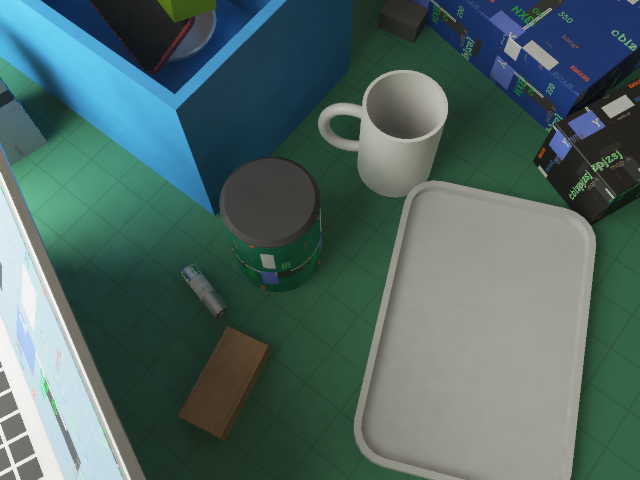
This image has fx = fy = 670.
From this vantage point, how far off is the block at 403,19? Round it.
65 cm
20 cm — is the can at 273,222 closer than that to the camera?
no
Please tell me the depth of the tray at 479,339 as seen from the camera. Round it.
55 cm
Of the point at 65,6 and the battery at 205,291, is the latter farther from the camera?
no
